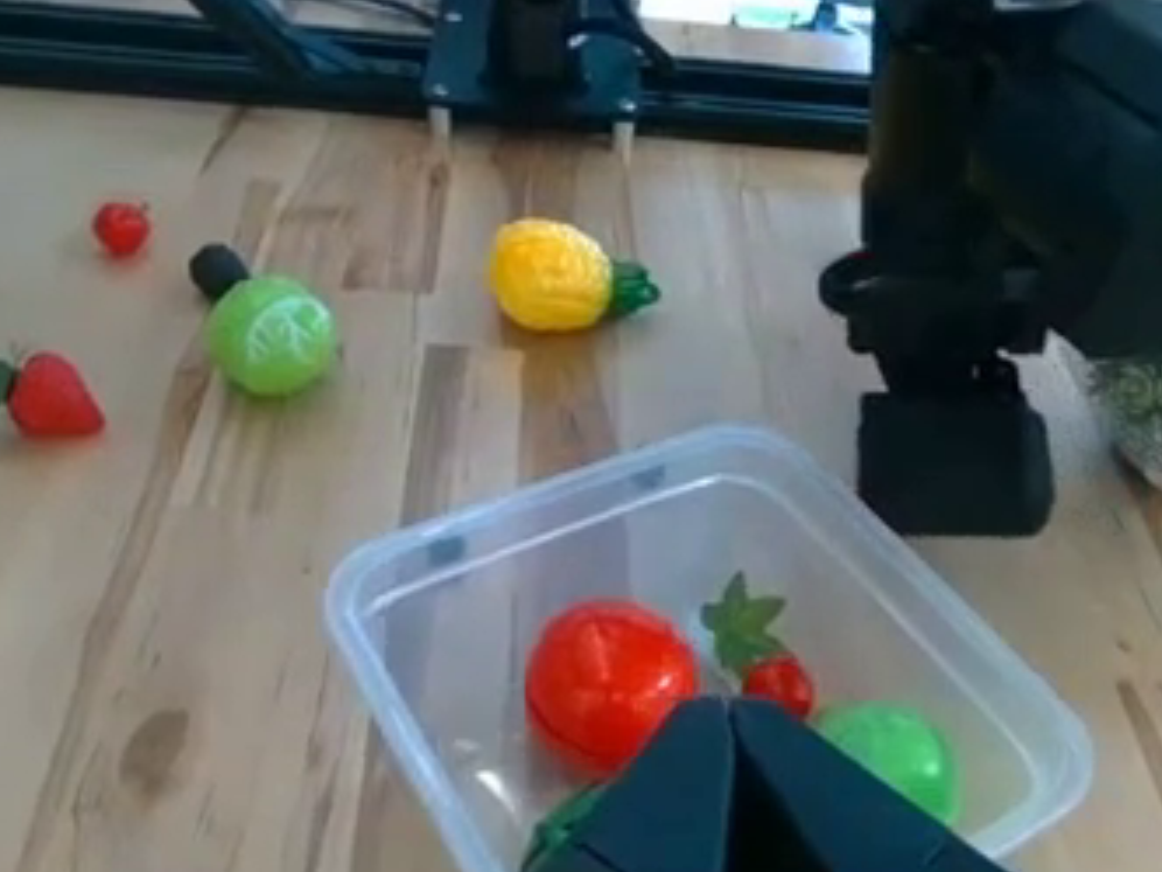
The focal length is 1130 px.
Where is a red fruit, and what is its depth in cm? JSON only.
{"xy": [607, 677], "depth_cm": 34.7}
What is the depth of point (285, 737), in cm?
36.6
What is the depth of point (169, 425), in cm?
46.2
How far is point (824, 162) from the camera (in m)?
0.69
